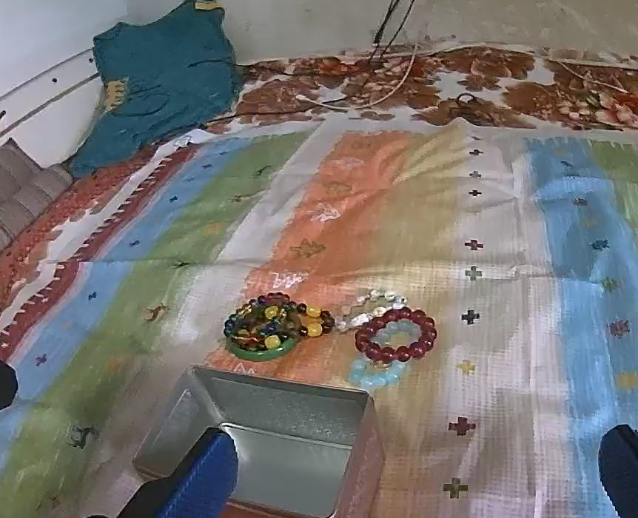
### What's the range from the camera to the point at (311, 226)?
0.570m.

### Estimate how far from the lens the point at (493, 464) is.
0.269m.

### Which has the larger distance to the camera, the point at (197, 317) or the point at (598, 356)?
The point at (197, 317).

### Estimate how far from the lens the point at (586, 275) is.
0.402m.

